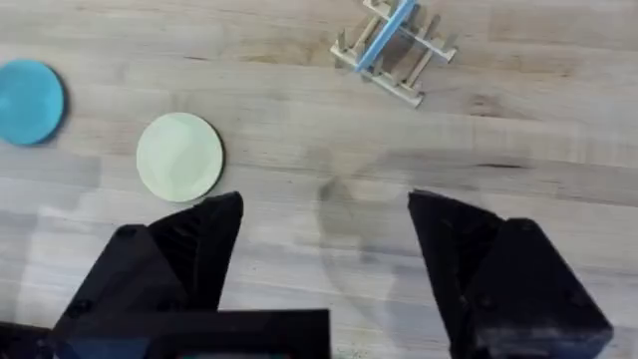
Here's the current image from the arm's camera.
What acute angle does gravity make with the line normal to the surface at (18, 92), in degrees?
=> 1
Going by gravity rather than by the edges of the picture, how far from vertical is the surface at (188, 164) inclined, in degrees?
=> 90
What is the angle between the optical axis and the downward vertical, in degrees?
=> 6
